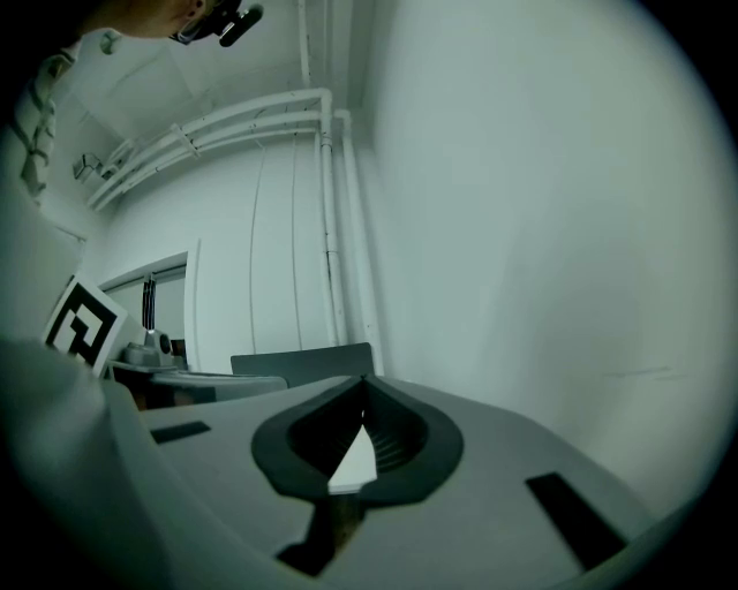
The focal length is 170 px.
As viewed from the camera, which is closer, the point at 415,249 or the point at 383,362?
the point at 415,249

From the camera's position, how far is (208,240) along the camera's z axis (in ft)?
3.310

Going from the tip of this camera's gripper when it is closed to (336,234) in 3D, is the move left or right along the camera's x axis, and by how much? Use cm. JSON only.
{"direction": "left", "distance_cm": 19.1}

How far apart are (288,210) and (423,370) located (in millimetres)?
1360

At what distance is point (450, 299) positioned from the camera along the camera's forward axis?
0.634 m

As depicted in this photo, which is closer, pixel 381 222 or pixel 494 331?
pixel 494 331

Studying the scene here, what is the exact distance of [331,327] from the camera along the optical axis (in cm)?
93.4

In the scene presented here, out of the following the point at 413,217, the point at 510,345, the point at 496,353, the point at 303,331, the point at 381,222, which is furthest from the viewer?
the point at 381,222

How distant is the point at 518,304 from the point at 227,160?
222.8cm

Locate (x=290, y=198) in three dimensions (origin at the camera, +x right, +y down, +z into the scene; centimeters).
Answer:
(-56.2, -67.9, 113.7)

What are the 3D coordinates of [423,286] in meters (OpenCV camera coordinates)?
(0.281, -0.025, 0.844)

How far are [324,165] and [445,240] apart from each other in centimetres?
112.6

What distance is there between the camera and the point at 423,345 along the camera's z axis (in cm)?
89.9

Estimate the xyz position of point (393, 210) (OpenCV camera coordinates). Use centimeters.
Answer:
(17.9, -54.3, 110.3)

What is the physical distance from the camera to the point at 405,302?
3.610 feet

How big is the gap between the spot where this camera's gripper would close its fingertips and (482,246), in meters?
0.512

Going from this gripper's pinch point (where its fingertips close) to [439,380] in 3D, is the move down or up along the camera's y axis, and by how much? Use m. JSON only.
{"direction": "down", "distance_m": 0.371}

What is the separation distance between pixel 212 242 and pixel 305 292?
82.9cm

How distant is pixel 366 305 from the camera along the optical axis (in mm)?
982

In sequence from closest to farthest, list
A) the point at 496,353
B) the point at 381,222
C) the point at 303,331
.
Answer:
the point at 496,353, the point at 303,331, the point at 381,222

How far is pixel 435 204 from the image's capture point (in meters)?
0.642

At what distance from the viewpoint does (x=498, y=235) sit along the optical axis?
381 mm

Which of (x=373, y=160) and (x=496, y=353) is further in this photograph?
(x=373, y=160)

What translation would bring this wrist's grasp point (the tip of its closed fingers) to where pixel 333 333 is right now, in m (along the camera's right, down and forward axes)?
(-0.173, 0.177, 0.825)

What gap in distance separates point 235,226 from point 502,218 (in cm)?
149.4

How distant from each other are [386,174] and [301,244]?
784 millimetres

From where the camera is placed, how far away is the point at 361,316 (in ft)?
3.455
